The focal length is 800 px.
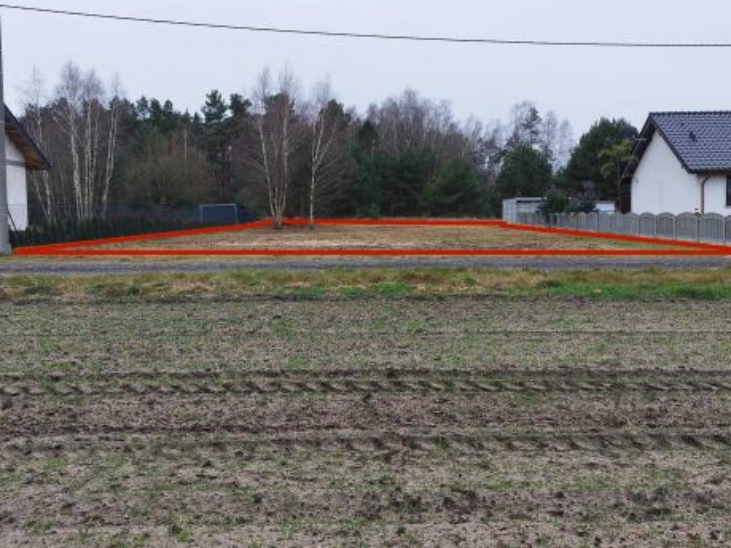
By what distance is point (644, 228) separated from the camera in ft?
116

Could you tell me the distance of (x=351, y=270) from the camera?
17.4m

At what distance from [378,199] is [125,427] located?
65053 mm

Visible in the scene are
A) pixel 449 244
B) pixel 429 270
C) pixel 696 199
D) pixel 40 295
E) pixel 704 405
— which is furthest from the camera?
pixel 696 199

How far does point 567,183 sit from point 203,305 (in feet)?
178

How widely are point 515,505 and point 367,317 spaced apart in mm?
7057

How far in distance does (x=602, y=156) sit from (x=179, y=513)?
5954 centimetres

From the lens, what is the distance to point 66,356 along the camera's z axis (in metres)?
8.61

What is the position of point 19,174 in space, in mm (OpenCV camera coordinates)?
(-16758, -4844, 39354)

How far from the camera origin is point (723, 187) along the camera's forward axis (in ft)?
123

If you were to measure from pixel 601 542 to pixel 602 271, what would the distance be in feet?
43.5

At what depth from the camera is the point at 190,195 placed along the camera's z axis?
210ft

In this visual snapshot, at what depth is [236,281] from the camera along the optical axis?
15.2 meters

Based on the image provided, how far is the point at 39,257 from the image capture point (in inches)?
950

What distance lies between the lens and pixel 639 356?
320 inches

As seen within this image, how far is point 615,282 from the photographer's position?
14.7 metres

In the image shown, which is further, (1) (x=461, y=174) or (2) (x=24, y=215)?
(1) (x=461, y=174)

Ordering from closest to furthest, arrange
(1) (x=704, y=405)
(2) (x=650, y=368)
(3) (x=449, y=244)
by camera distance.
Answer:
(1) (x=704, y=405) → (2) (x=650, y=368) → (3) (x=449, y=244)

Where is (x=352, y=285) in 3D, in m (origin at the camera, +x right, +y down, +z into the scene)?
(-0.23, 0.22, 14.71)

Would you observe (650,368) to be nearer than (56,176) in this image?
Yes

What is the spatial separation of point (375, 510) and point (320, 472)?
68 centimetres

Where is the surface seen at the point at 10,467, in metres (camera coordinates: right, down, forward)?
(-2.20, 1.20, 5.06)

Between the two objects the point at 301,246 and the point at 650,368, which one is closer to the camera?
the point at 650,368
